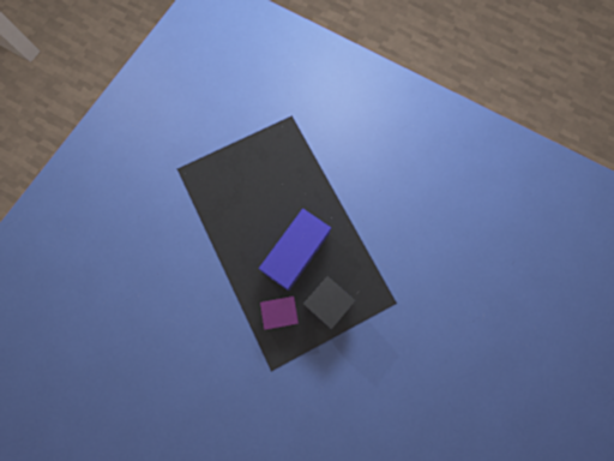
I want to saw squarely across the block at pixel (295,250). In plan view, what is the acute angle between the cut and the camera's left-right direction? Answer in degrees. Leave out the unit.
34
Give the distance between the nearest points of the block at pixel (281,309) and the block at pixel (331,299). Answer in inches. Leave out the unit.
0.5
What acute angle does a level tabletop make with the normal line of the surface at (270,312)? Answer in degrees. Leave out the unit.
90
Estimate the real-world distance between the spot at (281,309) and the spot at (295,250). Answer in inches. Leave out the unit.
3.4
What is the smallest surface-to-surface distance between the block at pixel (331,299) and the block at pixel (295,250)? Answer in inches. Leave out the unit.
1.2
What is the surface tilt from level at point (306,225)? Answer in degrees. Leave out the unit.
0
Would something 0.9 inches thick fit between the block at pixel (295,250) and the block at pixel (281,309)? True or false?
false
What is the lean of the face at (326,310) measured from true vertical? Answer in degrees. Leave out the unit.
90
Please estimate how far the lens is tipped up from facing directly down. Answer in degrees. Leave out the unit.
13
